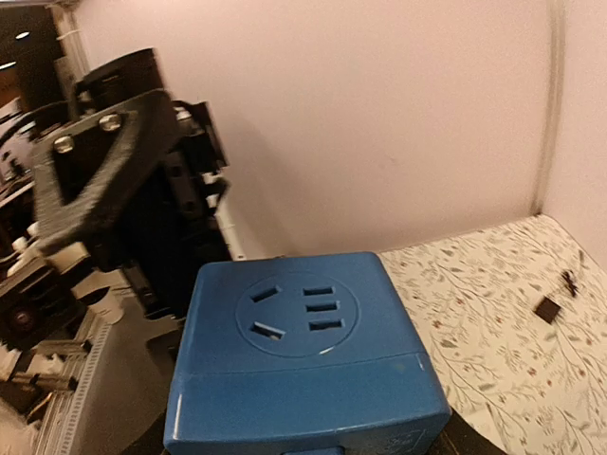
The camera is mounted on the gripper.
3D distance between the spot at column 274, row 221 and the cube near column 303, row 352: 68.5cm
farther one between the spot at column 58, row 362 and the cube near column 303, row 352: the spot at column 58, row 362
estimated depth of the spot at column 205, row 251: 15.8cm
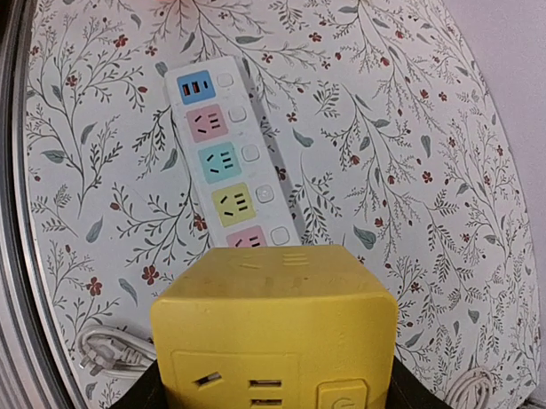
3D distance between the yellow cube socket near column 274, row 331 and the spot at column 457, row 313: 40.1cm
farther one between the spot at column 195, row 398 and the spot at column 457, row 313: the spot at column 457, row 313
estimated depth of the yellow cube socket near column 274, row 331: 6.2cm
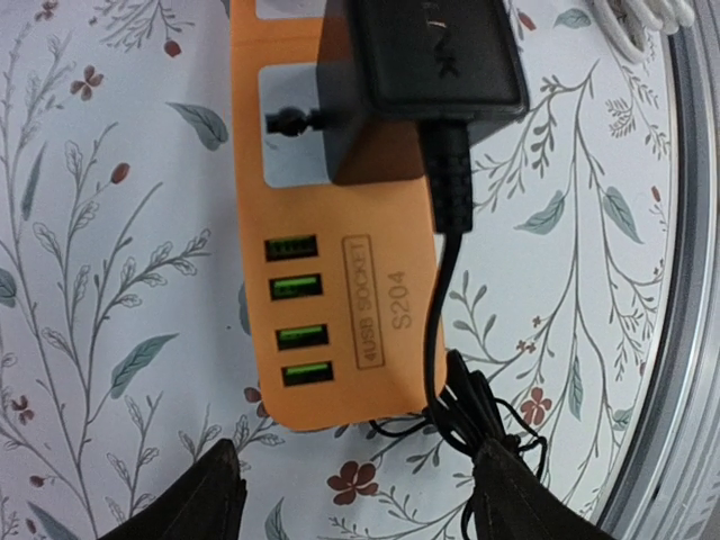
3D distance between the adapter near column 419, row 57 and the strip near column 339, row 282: 5.7cm
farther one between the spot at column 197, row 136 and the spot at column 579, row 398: the spot at column 579, row 398
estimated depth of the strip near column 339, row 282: 9.1cm
